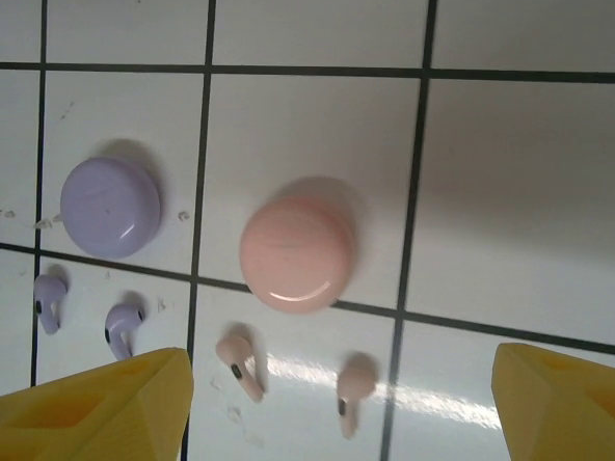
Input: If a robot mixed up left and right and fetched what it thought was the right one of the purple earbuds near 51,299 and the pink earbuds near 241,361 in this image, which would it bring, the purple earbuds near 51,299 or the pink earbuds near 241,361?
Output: The purple earbuds.
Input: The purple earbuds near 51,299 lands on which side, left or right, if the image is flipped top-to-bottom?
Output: Left.
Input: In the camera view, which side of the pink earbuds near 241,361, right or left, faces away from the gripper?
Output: Left.
